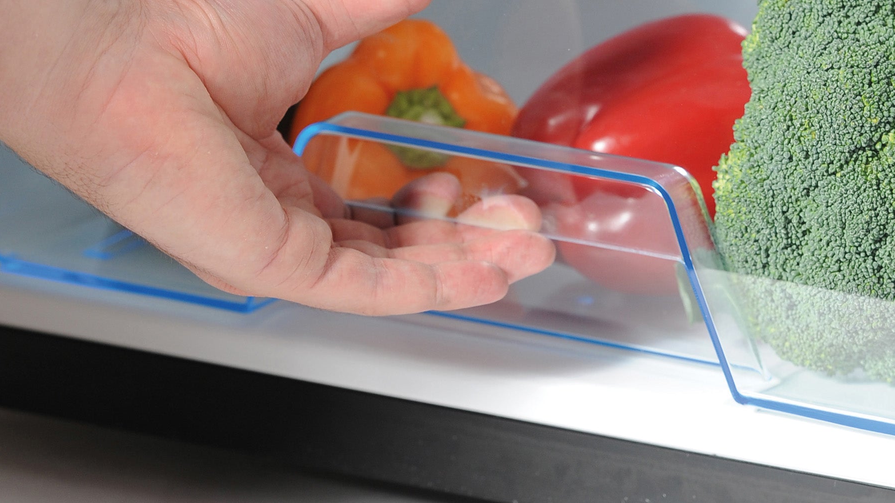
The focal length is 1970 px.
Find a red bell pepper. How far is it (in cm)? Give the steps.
Position in the image: (637, 120)
Edges: (579, 269), (691, 16)
Apparent span = √((691 - 579)² + (269 - 16)²) = 277 px
Physical span ≈ 9.2 cm
Distance from the camera = focal length · physical span / apparent span = 1970 · 9.2 / 277 = 65.4 cm
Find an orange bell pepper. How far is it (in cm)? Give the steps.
Position in the image: (410, 95)
Edges: (298, 111), (514, 117)
Apparent span = √((514 - 298)² + (117 - 111)²) = 216 px
Physical span ≈ 7.5 cm
Distance from the camera = focal length · physical span / apparent span = 1970 · 7.5 / 216 = 68.4 cm
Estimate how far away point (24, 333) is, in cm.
69.0
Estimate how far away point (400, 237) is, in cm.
66.2
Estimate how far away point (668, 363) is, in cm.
63.9
